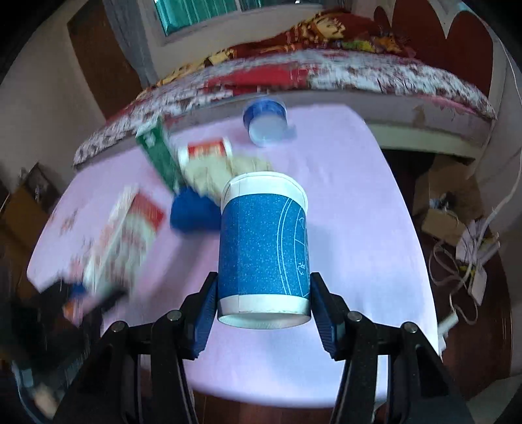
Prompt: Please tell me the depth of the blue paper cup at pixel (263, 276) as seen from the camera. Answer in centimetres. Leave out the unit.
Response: 9.3

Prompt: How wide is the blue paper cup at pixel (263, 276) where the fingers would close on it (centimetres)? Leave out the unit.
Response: 5.0

